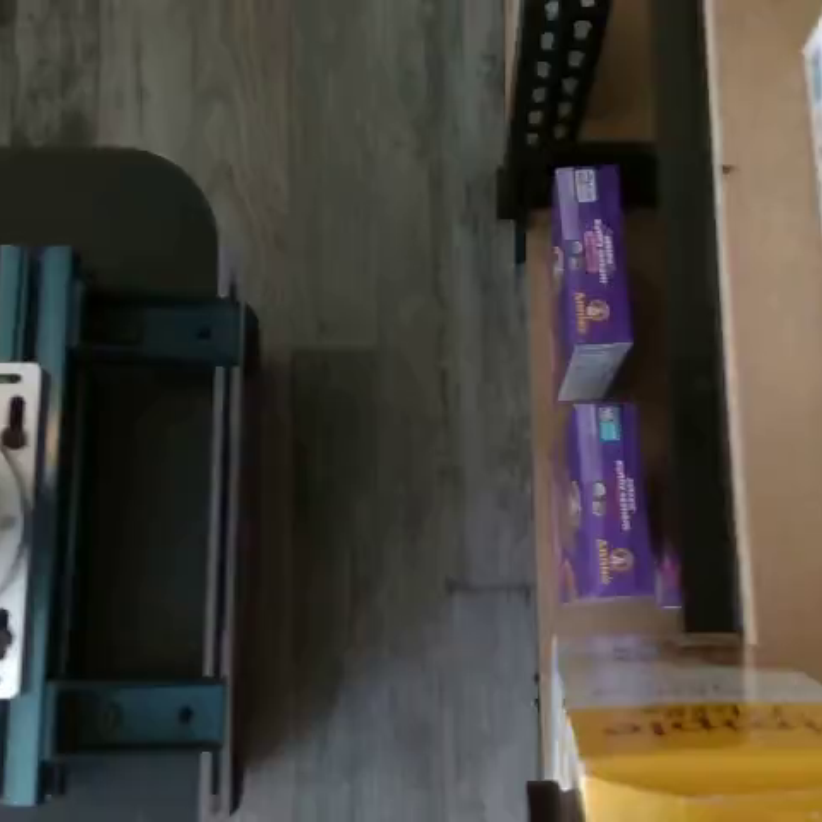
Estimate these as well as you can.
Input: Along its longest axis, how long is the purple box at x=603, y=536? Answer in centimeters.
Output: 13.6 centimetres
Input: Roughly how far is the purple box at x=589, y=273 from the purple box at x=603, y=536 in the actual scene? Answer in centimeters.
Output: 19.4 centimetres
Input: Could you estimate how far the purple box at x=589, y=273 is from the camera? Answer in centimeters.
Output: 75.8 centimetres
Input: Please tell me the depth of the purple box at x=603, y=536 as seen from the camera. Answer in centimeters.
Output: 71.8 centimetres
